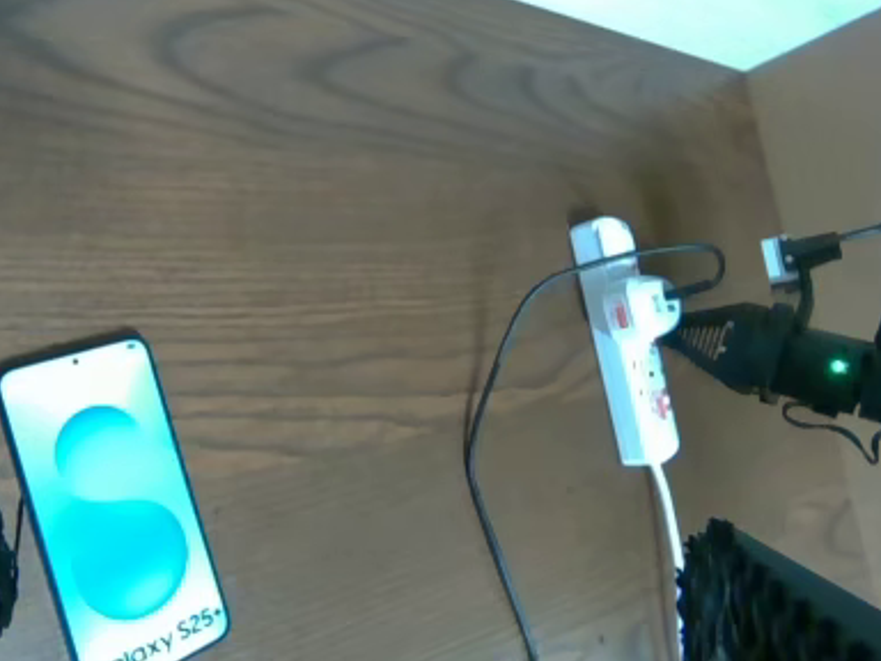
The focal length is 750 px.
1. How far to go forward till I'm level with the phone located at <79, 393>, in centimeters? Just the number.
22.6
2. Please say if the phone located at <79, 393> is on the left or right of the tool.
left
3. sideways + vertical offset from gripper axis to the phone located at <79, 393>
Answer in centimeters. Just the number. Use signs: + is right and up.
(-12.9, -12.1)
